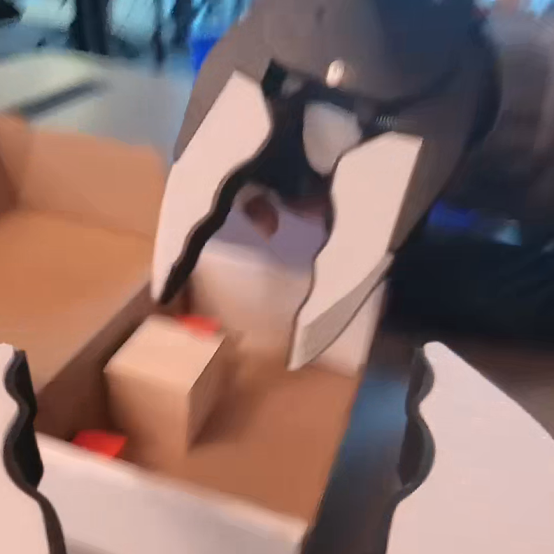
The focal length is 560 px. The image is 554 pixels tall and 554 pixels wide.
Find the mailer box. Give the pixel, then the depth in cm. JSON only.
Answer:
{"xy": [184, 532], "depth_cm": 16.8}

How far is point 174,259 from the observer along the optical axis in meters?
0.228

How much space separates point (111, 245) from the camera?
11.49 inches

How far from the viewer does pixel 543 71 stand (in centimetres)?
29.8

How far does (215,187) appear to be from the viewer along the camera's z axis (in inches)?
9.00

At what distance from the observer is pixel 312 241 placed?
349 millimetres
